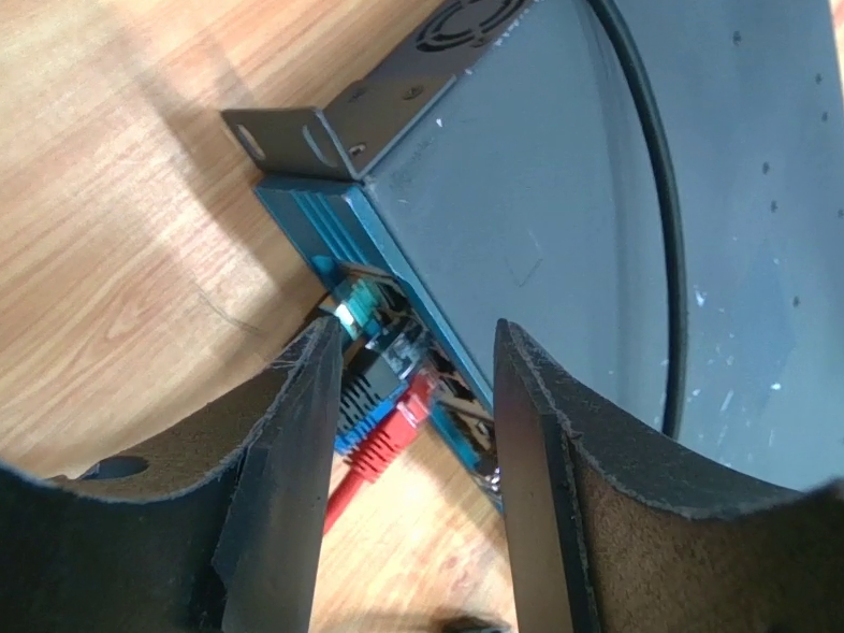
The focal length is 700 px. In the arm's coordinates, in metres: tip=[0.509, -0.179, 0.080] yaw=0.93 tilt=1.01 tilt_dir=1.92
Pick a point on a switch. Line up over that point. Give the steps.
Switch: at (563, 183)
Where the gripper would land: (268, 303)
Error right in the picture ≈ 0.077 m
Error up in the picture ≈ 0.035 m
Picture right, in the arm's axes = (cos(yaw), sin(yaw)) = (cos(0.93), sin(0.93)) = (0.598, 0.802)
Picture up, in the arm's axes = (-sin(yaw), cos(yaw)) = (-0.802, 0.598)
Move = error right * picture right + error up * picture up = 0.077 * (0.598, 0.802) + 0.035 * (-0.802, 0.598) = (0.018, 0.083) m
New position = tip + move = (0.509, -0.179) + (0.018, 0.083) = (0.527, -0.096) m
Distance to move = sqrt(0.018^2 + 0.083^2) = 0.085 m
Lined up before moving (within 0.02 m)? 0.085 >= 0.02, so no
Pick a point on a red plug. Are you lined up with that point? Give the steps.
Red plug: at (387, 436)
Where the gripper would land: (268, 303)
Error right in the picture ≈ 0.030 m
Error up in the picture ≈ -0.041 m
Picture right, in the arm's axes = (cos(yaw), sin(yaw)) = (cos(0.93), sin(0.93)) = (0.598, 0.802)
Picture up, in the arm's axes = (-sin(yaw), cos(yaw)) = (-0.802, 0.598)
Move = error right * picture right + error up * picture up = 0.030 * (0.598, 0.802) + (-0.041) * (-0.802, 0.598) = (0.051, 0.000) m
New position = tip + move = (0.509, -0.179) + (0.051, 0.000) = (0.560, -0.179) m
Distance to move = sqrt(0.051^2 + 0.000^2) = 0.051 m
Lined up (within 0.02 m)? 0.051 >= 0.02, so no
